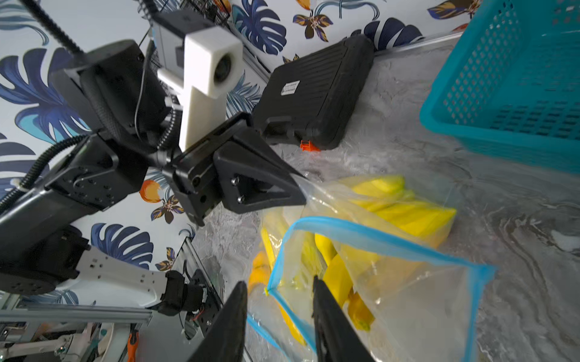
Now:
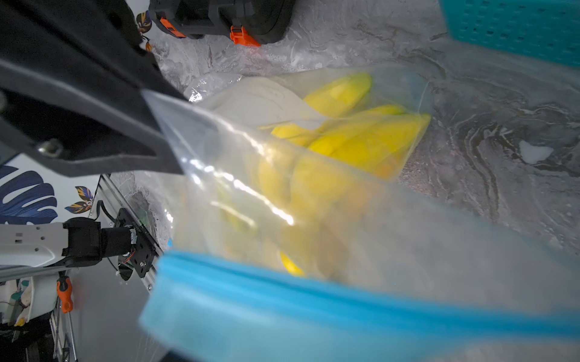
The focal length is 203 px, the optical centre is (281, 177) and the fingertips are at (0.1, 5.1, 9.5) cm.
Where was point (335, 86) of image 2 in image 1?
[375, 181]
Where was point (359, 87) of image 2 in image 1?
[394, 184]
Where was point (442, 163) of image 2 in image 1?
[482, 246]
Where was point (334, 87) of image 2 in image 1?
[374, 182]
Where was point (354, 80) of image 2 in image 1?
[389, 178]
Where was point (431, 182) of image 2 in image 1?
[475, 262]
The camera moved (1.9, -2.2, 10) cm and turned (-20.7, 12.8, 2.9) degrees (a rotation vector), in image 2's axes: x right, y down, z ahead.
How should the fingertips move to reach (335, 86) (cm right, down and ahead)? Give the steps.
Match in image 1: (375, 181)
Lens distortion: small, but non-square pixels can throw off triangulation
Depth by eye ≈ 27.9 cm
Right of the camera ≈ 7.4 cm
Down from the camera ≈ -11.6 cm
From the fingertips = (right, down, depth) - fingertips = (7.4, -11.6, 27.9) - (0.1, 5.1, 9.5) = (7.3, -16.7, 18.4) cm
Would closing now pinch that exact spot? no
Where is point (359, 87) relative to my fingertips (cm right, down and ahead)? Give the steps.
Match in image 1: (394, 184)
Lens distortion: small, but non-square pixels can throw off triangulation
Depth by eye ≈ 26.8 cm
Right of the camera ≈ 10.4 cm
Down from the camera ≈ -11.0 cm
From the fingertips = (right, down, depth) - fingertips = (10.4, -11.0, 26.8) - (0.1, 5.1, 9.5) = (10.3, -16.1, 17.3) cm
Would closing now pinch that exact spot? no
